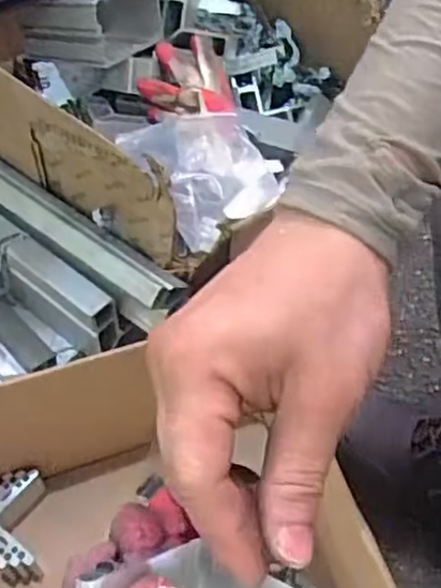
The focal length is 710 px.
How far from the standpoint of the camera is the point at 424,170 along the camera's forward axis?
0.880ft

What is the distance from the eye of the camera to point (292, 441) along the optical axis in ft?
0.819

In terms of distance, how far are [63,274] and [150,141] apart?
17.1 cm

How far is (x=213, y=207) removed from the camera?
2.371 ft

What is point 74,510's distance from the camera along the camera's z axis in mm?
675

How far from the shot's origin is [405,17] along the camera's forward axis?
27.7cm

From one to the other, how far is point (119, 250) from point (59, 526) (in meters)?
0.269

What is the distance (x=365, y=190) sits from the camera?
25.8 centimetres

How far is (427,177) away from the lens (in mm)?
270

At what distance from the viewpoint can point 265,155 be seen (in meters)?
0.821

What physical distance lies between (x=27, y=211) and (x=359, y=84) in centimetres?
52.4

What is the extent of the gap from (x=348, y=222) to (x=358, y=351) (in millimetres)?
47

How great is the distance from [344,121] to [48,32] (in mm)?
659

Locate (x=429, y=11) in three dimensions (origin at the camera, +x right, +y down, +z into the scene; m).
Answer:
(0.083, -0.112, 0.272)

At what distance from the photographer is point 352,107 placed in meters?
0.274

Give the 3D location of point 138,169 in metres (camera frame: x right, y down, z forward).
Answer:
(-0.075, -0.116, 0.648)

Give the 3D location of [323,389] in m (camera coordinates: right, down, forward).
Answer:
(0.037, 0.033, 0.250)
